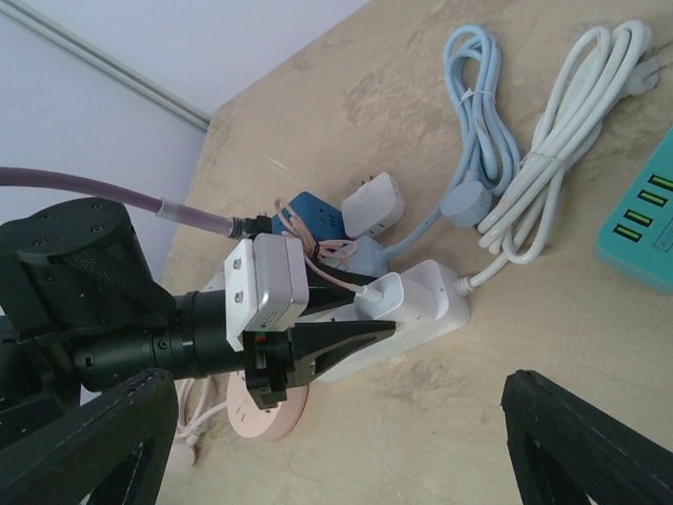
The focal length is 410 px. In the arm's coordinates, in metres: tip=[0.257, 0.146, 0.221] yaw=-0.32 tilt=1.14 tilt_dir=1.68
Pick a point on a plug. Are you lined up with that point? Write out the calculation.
Plug: at (384, 298)
Where the gripper would land, going straight down: (596, 447)
Offset right in the image ≈ -0.087 m
Offset up in the image ≈ 0.092 m
Image right, in the arm's axes = (cos(yaw), sin(yaw)) = (cos(-0.32), sin(-0.32)) = (0.949, -0.315)
Image up, in the arm's axes = (-sin(yaw), cos(yaw)) = (0.315, 0.949)
Move = offset right × image right + offset up × image up = -0.087 × (0.949, -0.315) + 0.092 × (0.315, 0.949) = (-0.054, 0.115) m
New position = tip + move = (0.257, 0.146) + (-0.054, 0.115) = (0.203, 0.261) m
Length of the move = √((-0.054)² + 0.115²) = 0.127 m
Lined up (within 0.02 m)? 0.127 ≥ 0.02, so no
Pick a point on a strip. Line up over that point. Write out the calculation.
Strip: at (442, 305)
Where the gripper would land, going straight down: (596, 447)
Offset right in the image ≈ -0.068 m
Offset up in the image ≈ 0.094 m
Image right, in the arm's axes = (cos(yaw), sin(yaw)) = (cos(-0.32), sin(-0.32)) = (0.949, -0.315)
Image up, in the arm's axes = (-sin(yaw), cos(yaw)) = (0.315, 0.949)
Move = offset right × image right + offset up × image up = -0.068 × (0.949, -0.315) + 0.094 × (0.315, 0.949) = (-0.035, 0.111) m
New position = tip + move = (0.257, 0.146) + (-0.035, 0.111) = (0.222, 0.257) m
Length of the move = √((-0.035)² + 0.111²) = 0.116 m
Lined up already (within 0.02 m)? 0.116 ≥ 0.02, so no
